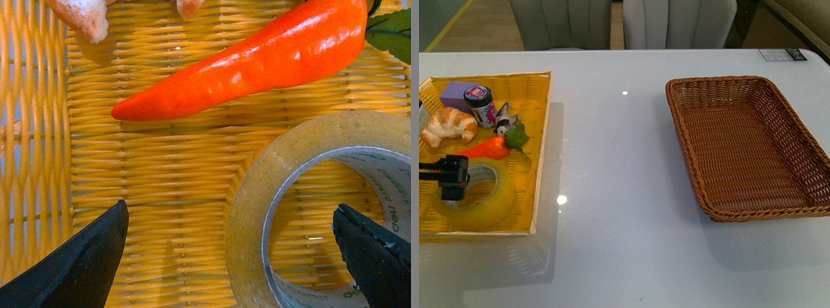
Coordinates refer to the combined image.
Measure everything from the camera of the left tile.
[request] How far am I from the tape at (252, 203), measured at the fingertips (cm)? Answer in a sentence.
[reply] Distance from the claw tips to the tape at (252, 203) is estimated at 1.0 cm.
